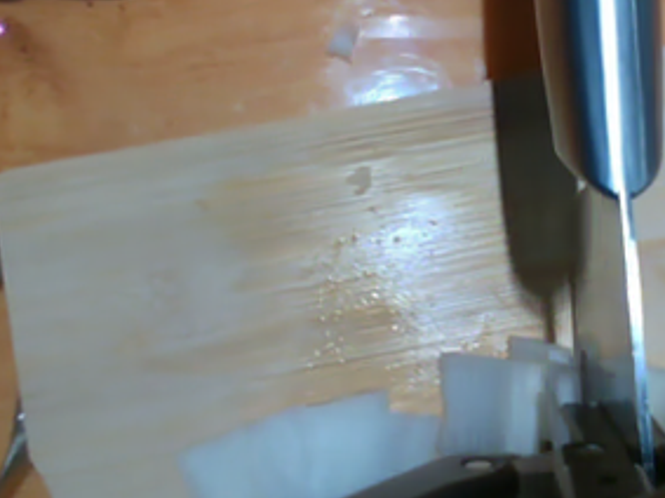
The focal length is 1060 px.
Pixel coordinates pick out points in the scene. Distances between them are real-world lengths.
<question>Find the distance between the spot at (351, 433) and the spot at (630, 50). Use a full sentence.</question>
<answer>In the real scene, the spot at (351, 433) and the spot at (630, 50) are separated by 156 mm, point to point.</answer>
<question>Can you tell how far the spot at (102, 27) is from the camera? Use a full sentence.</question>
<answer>Along the camera's viewing axis, the spot at (102, 27) is 322 mm out.</answer>
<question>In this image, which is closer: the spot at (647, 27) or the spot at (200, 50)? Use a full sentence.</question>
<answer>Comparing the spot at (647, 27) and the spot at (200, 50), the smaller distance from the camera belongs to the spot at (647, 27).</answer>
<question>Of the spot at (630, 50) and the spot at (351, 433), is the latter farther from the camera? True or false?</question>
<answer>True</answer>
